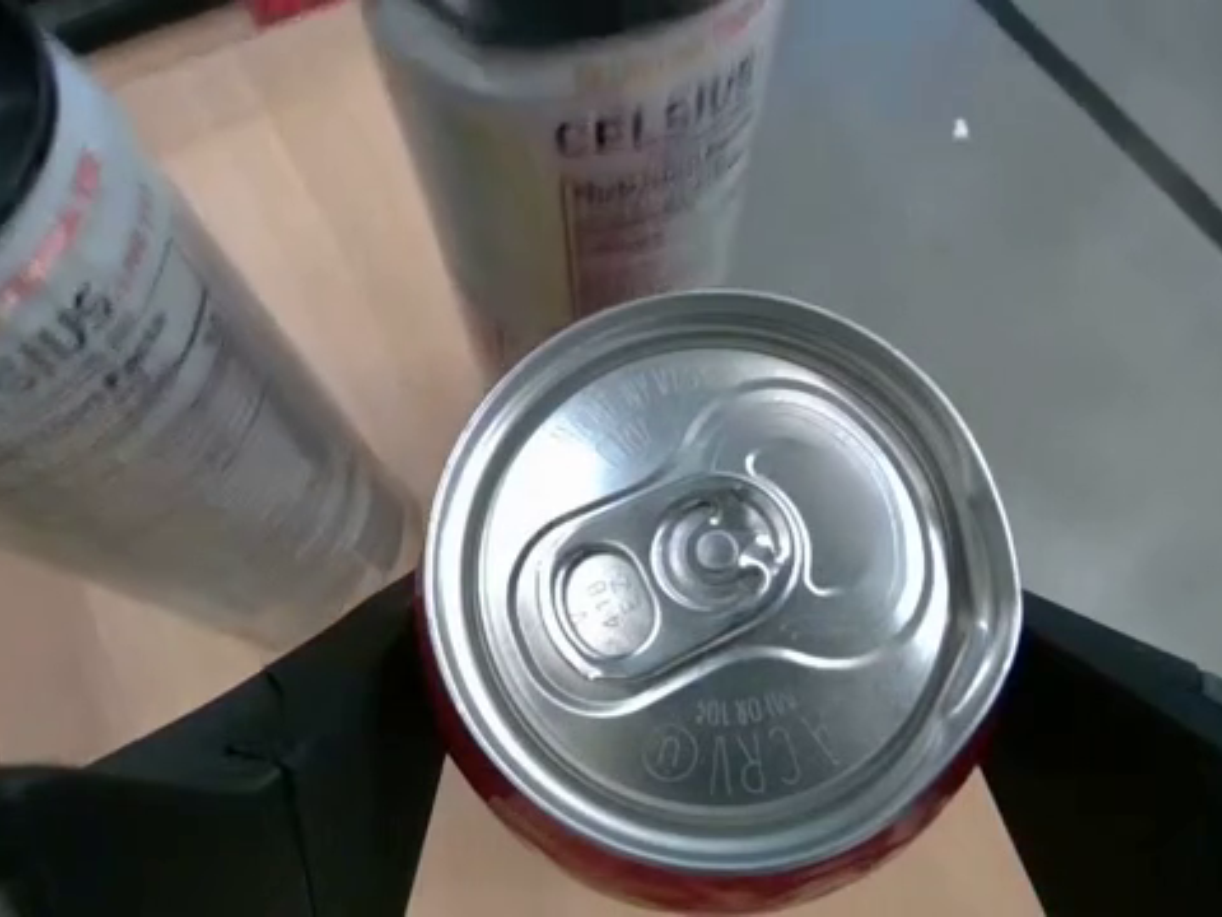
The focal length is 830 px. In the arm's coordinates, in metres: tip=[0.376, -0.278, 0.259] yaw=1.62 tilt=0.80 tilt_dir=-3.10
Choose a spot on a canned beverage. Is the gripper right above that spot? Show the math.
Canned beverage: at (724, 599)
Going straight down, the gripper lands at: (721, 597)
Error right in the image ≈ -0.002 m
Error up in the image ≈ -0.008 m
Image right, in the arm's axes = (cos(yaw), sin(yaw)) = (cos(1.62), sin(1.62)) = (-0.049, 0.999)
Image up, in the arm's axes = (-sin(yaw), cos(yaw)) = (-0.999, -0.049)
Move = error right × image right + error up × image up = -0.002 × (-0.049, 0.999) + (-0.008) × (-0.999, -0.049) = (0.008, -0.002) m
New position = tip + move = (0.376, -0.278) + (0.008, -0.002) = (0.384, -0.280) m
Length of the move = √(0.008² + (-0.002)²) = 0.008 m
Lined up (within 0.02 m)? 0.008 < 0.02, so yes
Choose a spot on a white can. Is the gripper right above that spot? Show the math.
White can: at (584, 126)
Going straight down, the gripper lands at: (721, 597)
Error right in the image ≈ -0.019 m
Error up in the image ≈ 0.050 m
Image right, in the arm's axes = (cos(yaw), sin(yaw)) = (cos(1.62), sin(1.62)) = (-0.049, 0.999)
Image up, in the arm's axes = (-sin(yaw), cos(yaw)) = (-0.999, -0.049)
Move = error right × image right + error up × image up = -0.019 × (-0.049, 0.999) + 0.050 × (-0.999, -0.049) = (-0.049, -0.021) m
New position = tip + move = (0.376, -0.278) + (-0.049, -0.021) = (0.327, -0.299) m
Length of the move = √((-0.049)² + (-0.021)²) = 0.053 m
Lined up (within 0.02 m)? 0.053 ≥ 0.02, so no
